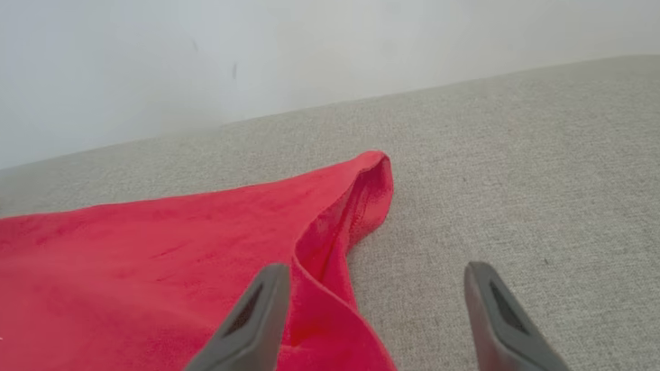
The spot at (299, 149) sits 303 millimeters from the camera.
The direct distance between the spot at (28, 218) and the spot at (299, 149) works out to 164 millimeters.
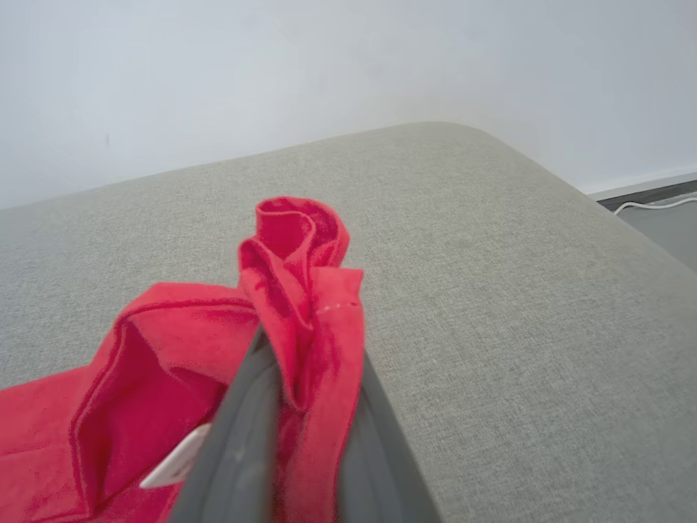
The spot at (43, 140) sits 425 millimeters from the camera.
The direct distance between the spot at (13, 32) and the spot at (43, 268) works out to 334 millimeters.
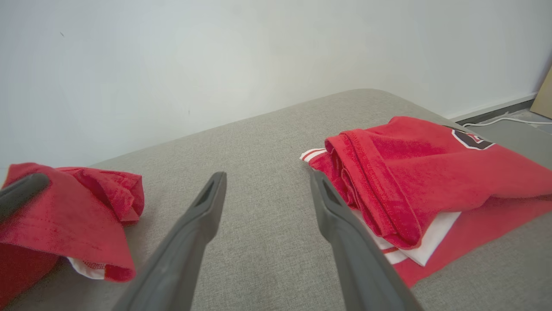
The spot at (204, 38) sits 474 millimeters from the camera.
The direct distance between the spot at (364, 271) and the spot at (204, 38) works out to 540 millimeters.
